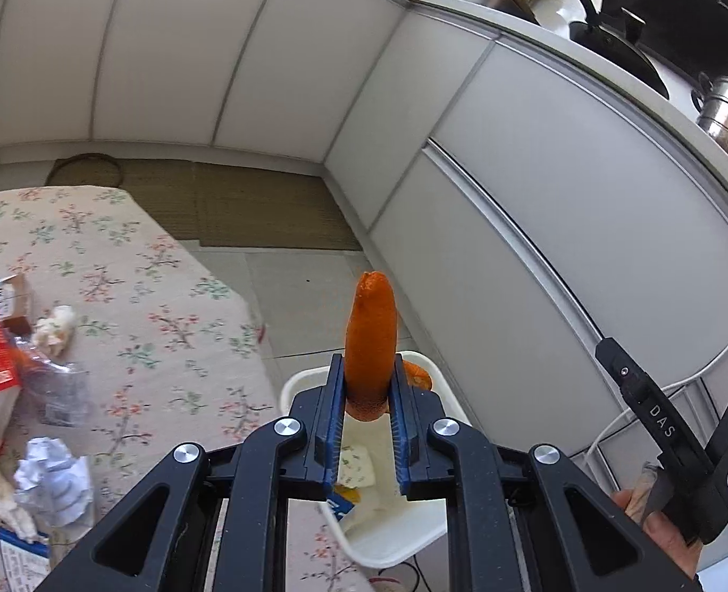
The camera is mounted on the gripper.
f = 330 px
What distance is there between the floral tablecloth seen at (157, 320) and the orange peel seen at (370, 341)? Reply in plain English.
The floral tablecloth seen at (157, 320) and the orange peel seen at (370, 341) are 11.4 inches apart.
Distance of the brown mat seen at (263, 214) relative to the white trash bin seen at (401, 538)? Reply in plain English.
The segment joining the white trash bin seen at (401, 538) and the brown mat seen at (263, 214) has a length of 33.7 inches.
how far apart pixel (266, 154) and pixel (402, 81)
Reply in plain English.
Straight-line distance, pixel (266, 154) to pixel (402, 81): 19.5 inches.
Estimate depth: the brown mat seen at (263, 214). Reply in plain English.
The depth of the brown mat seen at (263, 214) is 35.4 inches.
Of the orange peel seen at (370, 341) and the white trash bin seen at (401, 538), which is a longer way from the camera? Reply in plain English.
Of the two, the orange peel seen at (370, 341) and the white trash bin seen at (401, 538), the farther is the white trash bin.
